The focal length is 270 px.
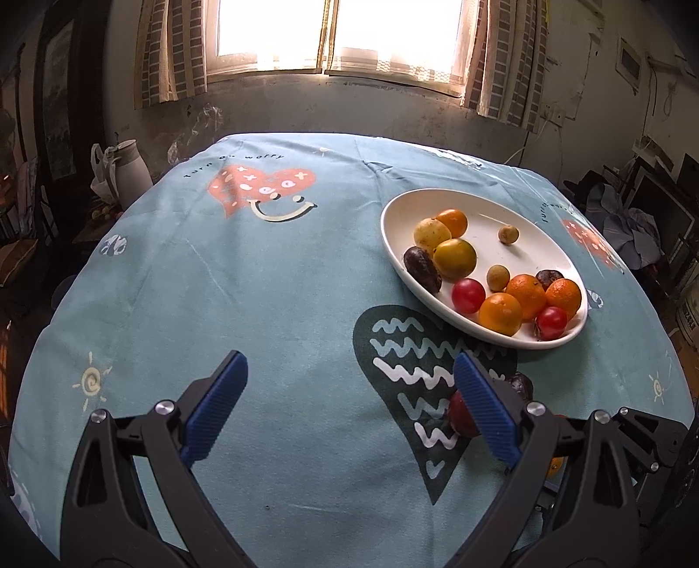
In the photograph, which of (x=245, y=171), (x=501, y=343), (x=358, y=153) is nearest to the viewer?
(x=501, y=343)

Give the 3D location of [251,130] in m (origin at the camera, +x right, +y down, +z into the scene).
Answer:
(-0.395, -0.591, 0.919)

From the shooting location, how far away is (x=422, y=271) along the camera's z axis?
208 mm

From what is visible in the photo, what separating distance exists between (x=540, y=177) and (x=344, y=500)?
0.792m

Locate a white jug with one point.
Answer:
(126, 168)

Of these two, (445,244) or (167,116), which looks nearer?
(445,244)

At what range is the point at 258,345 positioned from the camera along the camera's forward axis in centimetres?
17.9

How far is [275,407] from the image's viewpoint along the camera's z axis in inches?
5.90

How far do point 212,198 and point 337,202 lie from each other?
0.517 ft

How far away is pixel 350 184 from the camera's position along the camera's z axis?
351 millimetres

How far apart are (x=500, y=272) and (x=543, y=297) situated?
0.051 meters

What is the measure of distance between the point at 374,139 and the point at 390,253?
424 millimetres

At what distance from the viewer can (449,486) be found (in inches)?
4.82

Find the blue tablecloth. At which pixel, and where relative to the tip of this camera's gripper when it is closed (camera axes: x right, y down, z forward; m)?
[244,284], offset (-0.088, -0.029, 0.085)

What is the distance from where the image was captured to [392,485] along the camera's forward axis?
12.4 cm

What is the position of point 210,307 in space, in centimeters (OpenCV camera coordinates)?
(-11.1, 2.4, 19.4)

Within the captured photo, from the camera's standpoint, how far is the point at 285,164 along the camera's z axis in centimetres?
38.1

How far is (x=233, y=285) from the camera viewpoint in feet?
0.699

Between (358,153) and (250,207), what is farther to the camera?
(358,153)
